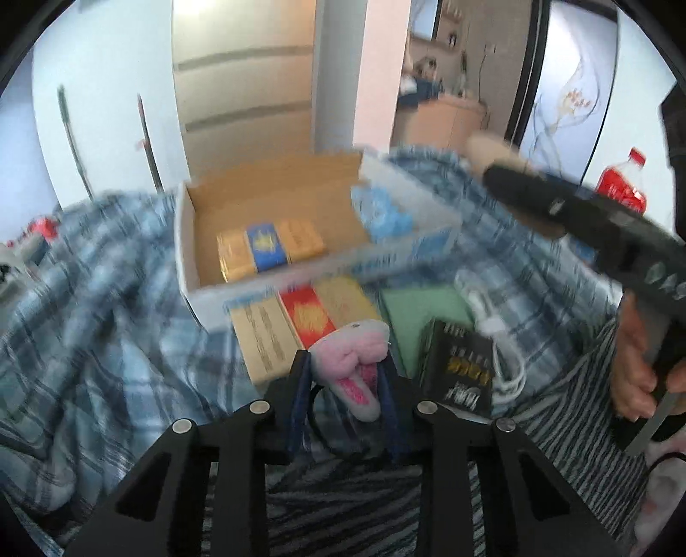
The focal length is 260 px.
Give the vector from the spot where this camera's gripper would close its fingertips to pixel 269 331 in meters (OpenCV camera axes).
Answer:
(-0.043, -0.010, 0.018)

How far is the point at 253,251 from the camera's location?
201 millimetres

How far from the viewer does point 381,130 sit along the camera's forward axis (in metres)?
1.18

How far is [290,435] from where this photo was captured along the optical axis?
0.229ft

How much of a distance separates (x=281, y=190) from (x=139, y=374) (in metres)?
0.26

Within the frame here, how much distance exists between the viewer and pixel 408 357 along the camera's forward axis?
0.536 ft

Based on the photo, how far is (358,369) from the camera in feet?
0.37

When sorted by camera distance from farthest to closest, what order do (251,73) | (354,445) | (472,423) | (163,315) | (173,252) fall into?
(251,73)
(173,252)
(163,315)
(354,445)
(472,423)

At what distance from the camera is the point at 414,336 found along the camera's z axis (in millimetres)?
174

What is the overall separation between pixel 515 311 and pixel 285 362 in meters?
0.21

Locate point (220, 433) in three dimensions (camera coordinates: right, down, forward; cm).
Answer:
(-3.7, 4.4, 6.6)

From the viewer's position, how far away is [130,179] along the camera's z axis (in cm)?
102.4

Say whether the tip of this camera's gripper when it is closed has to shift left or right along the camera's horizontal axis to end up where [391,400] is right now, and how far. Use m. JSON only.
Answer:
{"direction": "right", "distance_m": 0.017}

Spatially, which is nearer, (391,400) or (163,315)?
(391,400)

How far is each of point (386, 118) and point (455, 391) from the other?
138.1cm

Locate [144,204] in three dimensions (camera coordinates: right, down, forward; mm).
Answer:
(-279, -119, 279)

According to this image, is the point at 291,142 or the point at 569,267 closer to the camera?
the point at 569,267

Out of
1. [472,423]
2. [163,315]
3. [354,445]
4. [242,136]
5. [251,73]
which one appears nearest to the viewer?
[472,423]

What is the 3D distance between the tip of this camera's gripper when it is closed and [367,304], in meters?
0.05

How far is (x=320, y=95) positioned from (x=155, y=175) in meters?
1.01

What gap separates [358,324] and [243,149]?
102.0 centimetres

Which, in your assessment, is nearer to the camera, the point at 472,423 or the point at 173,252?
the point at 472,423

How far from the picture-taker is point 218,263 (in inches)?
8.43

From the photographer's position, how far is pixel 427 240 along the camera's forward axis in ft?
0.71

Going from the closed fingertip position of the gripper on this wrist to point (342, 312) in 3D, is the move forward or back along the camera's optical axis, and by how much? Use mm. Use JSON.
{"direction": "forward", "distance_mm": 34}

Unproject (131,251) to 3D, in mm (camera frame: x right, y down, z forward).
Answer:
(-216, -38, 203)

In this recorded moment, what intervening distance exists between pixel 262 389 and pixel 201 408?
42 mm
